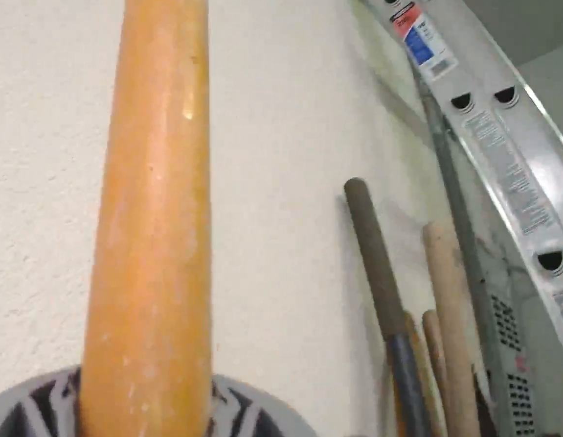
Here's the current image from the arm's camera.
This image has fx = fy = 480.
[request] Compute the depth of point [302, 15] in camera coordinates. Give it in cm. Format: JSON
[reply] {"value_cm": 88.5}
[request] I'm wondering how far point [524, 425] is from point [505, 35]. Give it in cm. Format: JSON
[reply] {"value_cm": 221.0}
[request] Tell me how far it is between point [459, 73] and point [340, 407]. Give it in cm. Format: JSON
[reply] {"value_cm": 60.5}
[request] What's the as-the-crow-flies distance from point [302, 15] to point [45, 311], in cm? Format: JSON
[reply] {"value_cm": 75.6}
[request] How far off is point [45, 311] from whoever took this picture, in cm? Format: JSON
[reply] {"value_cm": 29.9}
